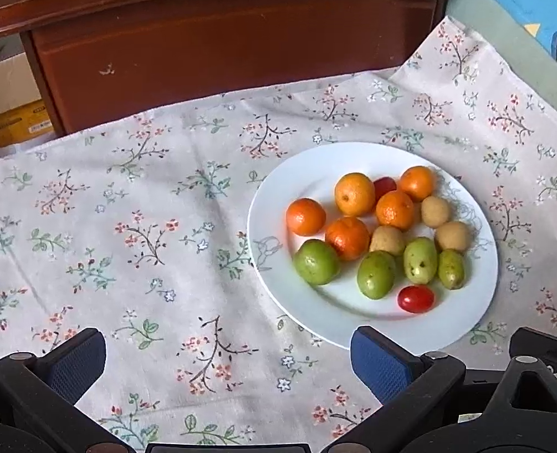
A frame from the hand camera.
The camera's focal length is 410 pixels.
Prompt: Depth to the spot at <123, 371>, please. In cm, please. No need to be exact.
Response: 25cm.

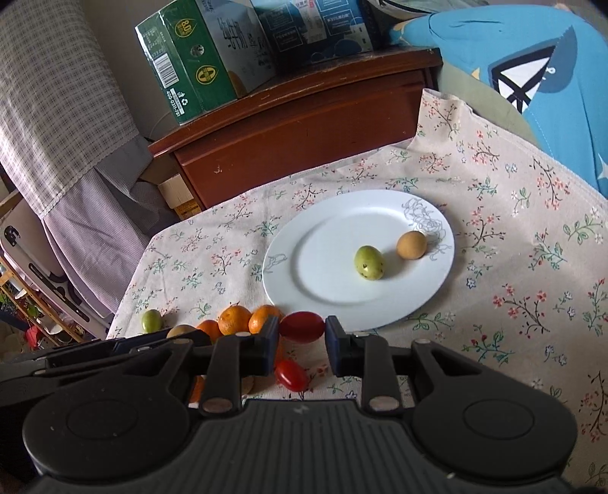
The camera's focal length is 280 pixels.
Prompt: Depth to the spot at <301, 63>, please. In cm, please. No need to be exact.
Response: 54cm.

